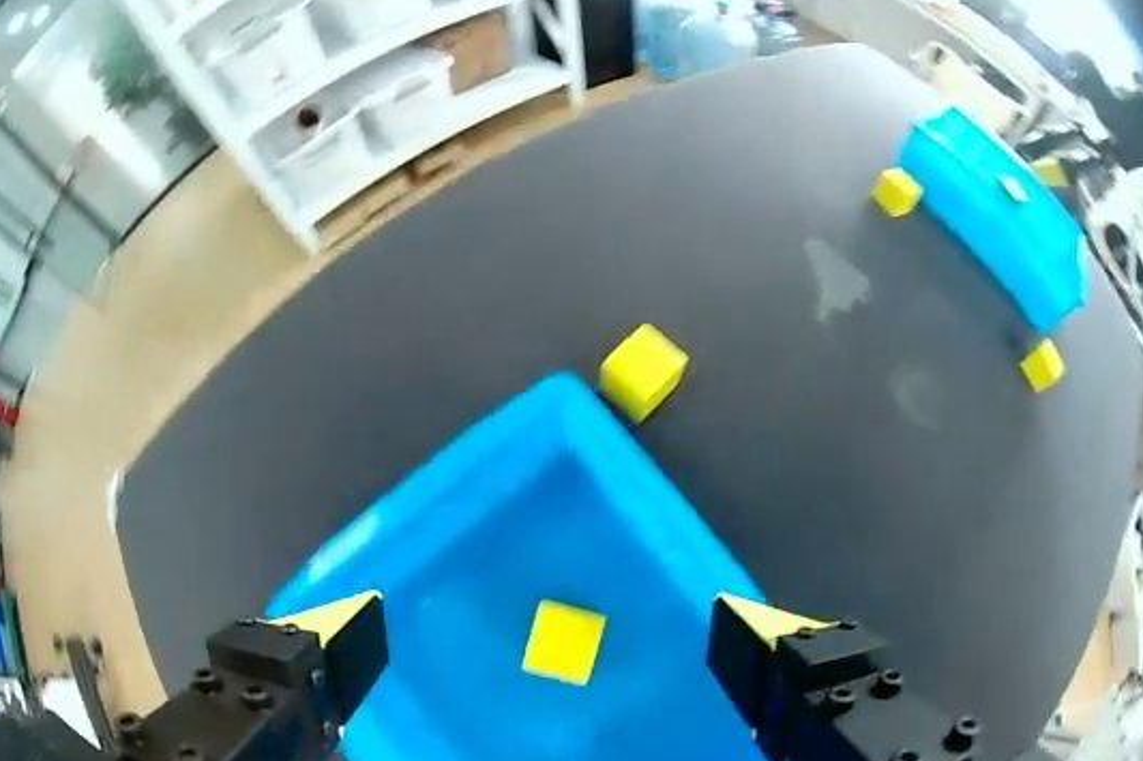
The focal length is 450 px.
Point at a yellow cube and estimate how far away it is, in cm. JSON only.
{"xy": [646, 363], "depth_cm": 22.0}
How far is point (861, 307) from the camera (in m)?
0.24
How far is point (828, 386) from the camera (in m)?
0.23
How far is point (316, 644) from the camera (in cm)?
7.1
